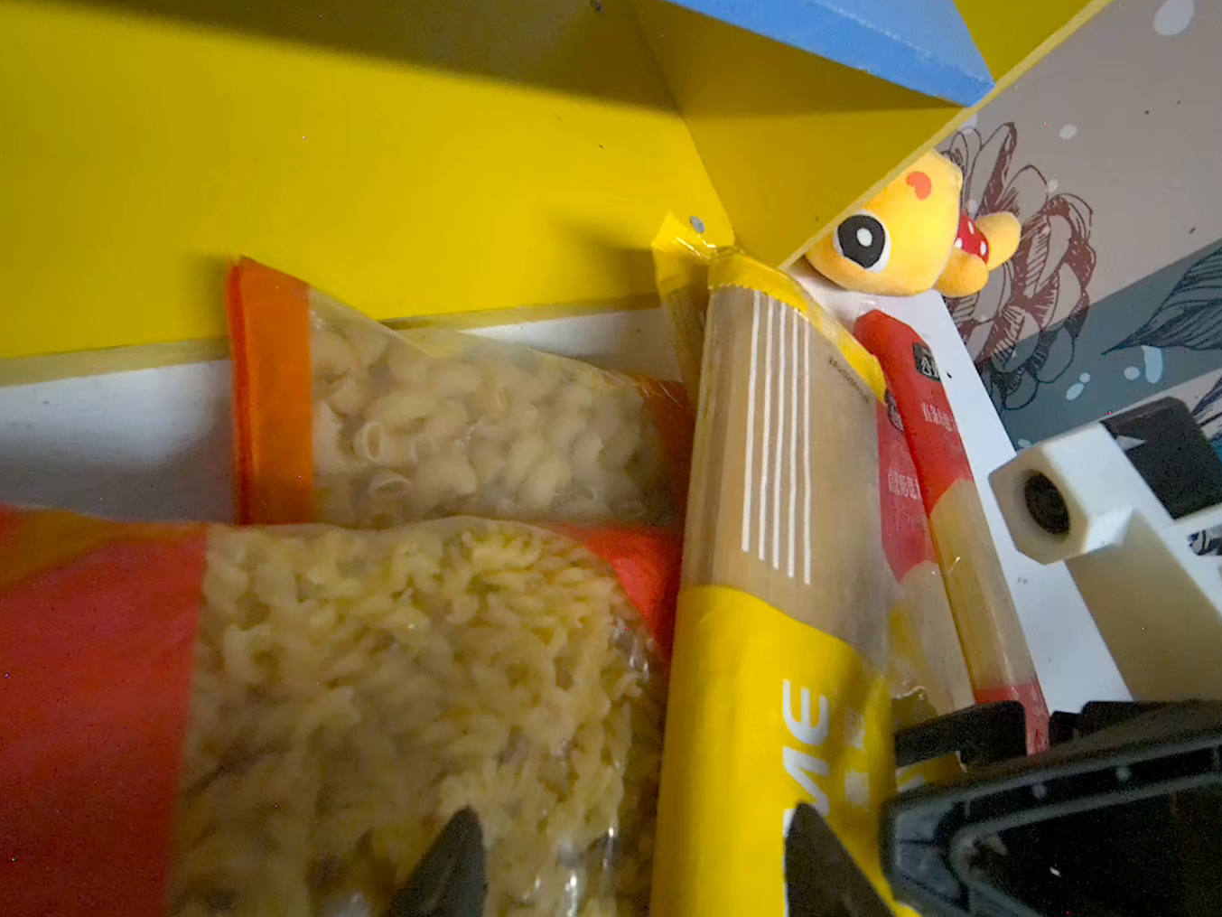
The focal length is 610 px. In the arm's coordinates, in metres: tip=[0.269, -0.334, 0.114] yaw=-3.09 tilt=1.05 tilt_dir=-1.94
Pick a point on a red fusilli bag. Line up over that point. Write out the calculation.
Red fusilli bag: pixel (378, 670)
Going straight down, the gripper lands at: (534, 831)
Offset right in the image ≈ -0.034 m
Offset up in the image ≈ 0.025 m
Image right, in the arm's axes = (cos(yaw), sin(yaw)) = (cos(-3.09), sin(-3.09)) = (-0.999, -0.052)
Image up, in the arm's axes = (-sin(yaw), cos(yaw)) = (0.052, -0.999)
Move = offset right * image right + offset up * image up = -0.034 * (-0.999, -0.052) + 0.025 * (0.052, -0.999) = (0.035, -0.023) m
Target = tip + move = (0.269, -0.334) + (0.035, -0.023) = (0.304, -0.357) m
Distance to move = sqrt(0.035^2 + (-0.023)^2) = 0.042 m
Already lined up (within 0.02 m)? 0.042 >= 0.02, so no
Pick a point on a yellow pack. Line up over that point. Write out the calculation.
Yellow pack: pixel (744, 706)
Going straight down, the gripper lands at: (534, 831)
Offset right in the image ≈ 0.043 m
Offset up in the image ≈ 0.022 m
Image right, in the arm's axes = (cos(yaw), sin(yaw)) = (cos(-3.09), sin(-3.09)) = (-0.999, -0.052)
Image up, in the arm's axes = (-sin(yaw), cos(yaw)) = (0.052, -0.999)
Move = offset right * image right + offset up * image up = 0.043 * (-0.999, -0.052) + 0.022 * (0.052, -0.999) = (-0.042, -0.024) m
Target = tip + move = (0.269, -0.334) + (-0.042, -0.024) = (0.227, -0.358) m
Distance to move = sqrt((-0.042)^2 + (-0.024)^2) = 0.048 m
Already lined up (within 0.02 m)? 0.048 >= 0.02, so no
